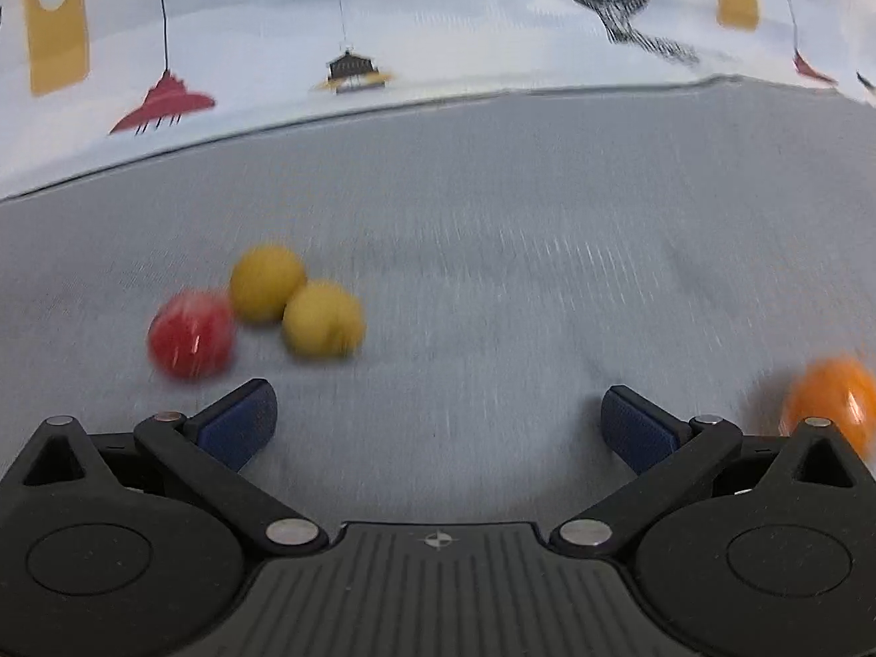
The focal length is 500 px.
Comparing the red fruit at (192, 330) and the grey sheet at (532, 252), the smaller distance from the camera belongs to the red fruit.
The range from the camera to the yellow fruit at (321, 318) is 15 centimeters.
